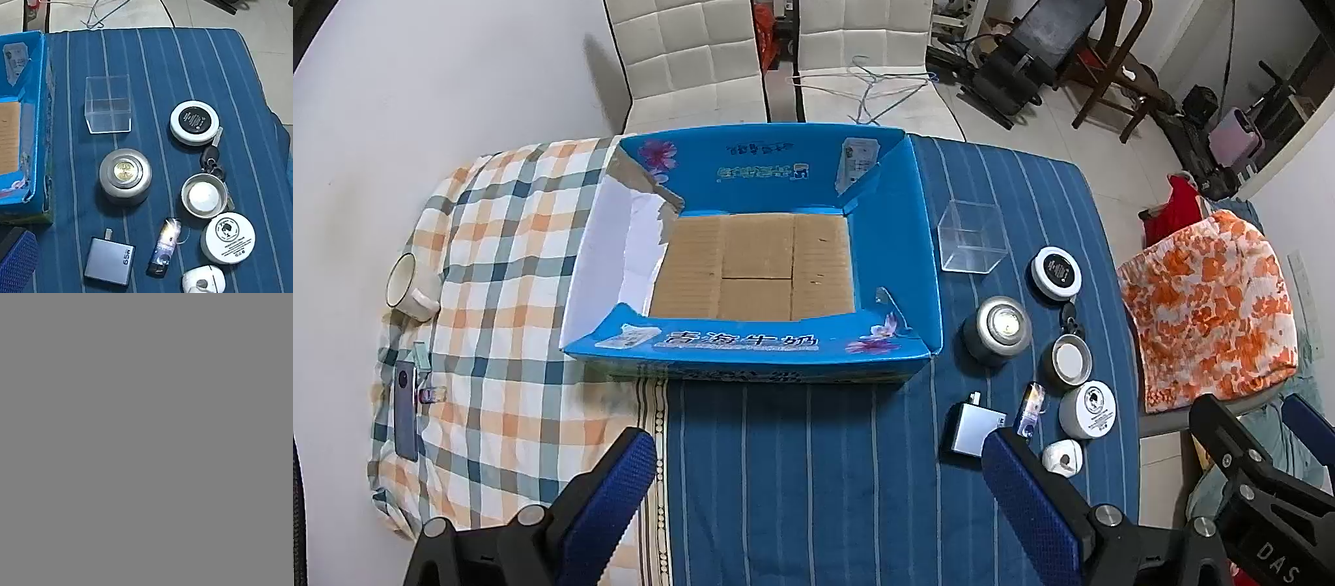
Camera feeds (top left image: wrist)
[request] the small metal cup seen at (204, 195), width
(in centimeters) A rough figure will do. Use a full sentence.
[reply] From the image, the width of the small metal cup seen at (204, 195) is estimated at 6 centimeters.
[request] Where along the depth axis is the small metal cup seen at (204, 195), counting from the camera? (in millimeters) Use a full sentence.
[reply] The estimated depth of the small metal cup seen at (204, 195) from the camera is 407 millimeters.
